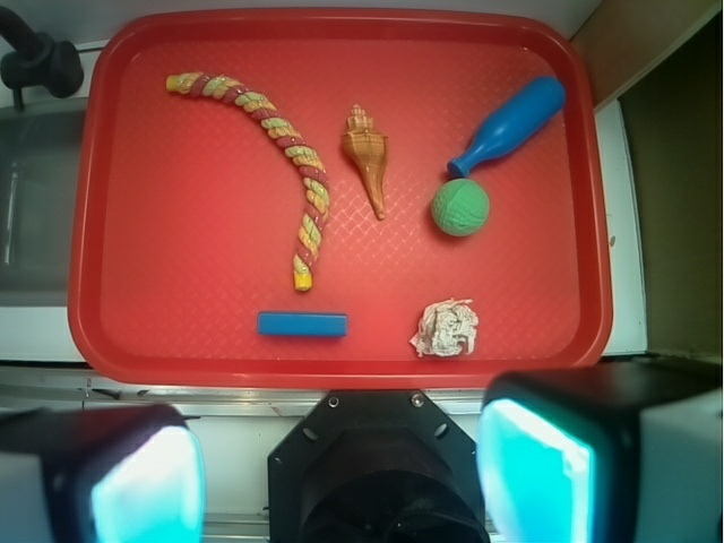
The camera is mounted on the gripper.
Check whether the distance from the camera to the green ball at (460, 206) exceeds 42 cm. No
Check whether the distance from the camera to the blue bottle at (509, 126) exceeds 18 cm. Yes
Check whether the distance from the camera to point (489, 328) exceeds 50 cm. No
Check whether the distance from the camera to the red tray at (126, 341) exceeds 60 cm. No
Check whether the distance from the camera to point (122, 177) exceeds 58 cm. No
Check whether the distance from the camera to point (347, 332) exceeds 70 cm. No
